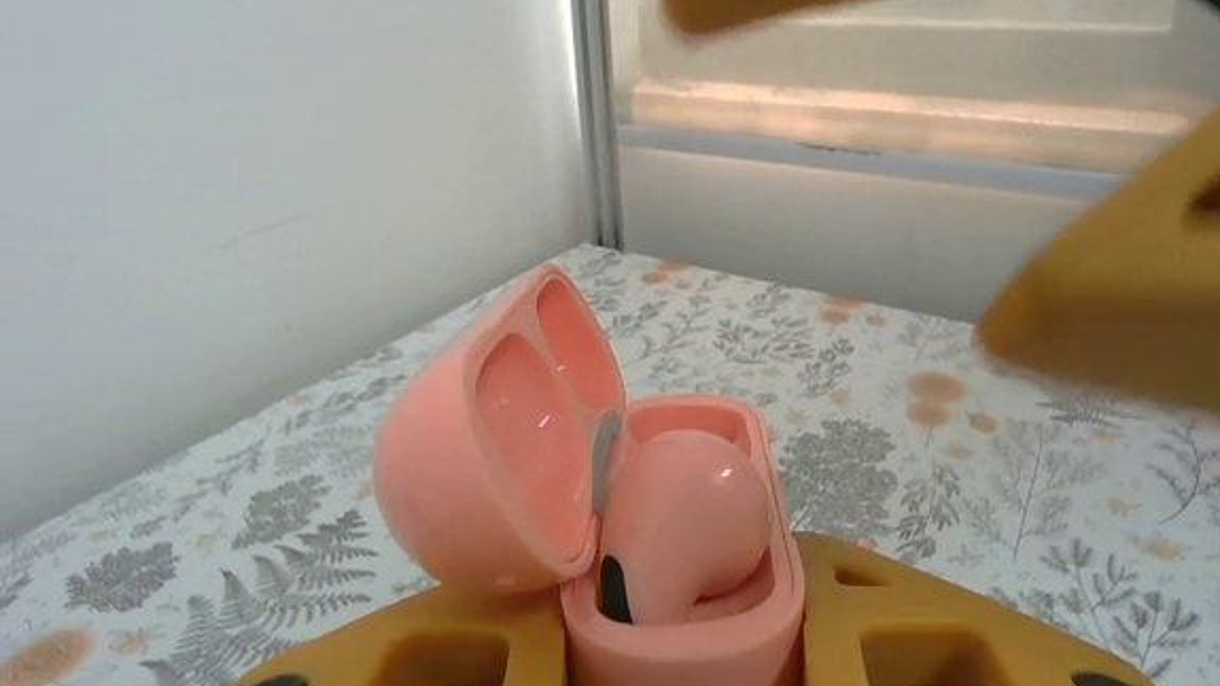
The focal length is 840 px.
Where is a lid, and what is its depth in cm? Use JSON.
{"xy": [463, 523], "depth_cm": 6.6}
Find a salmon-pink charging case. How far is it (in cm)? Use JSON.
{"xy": [512, 512], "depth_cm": 6.6}
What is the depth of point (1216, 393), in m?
0.063
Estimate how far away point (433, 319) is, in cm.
85.0
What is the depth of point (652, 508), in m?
0.077
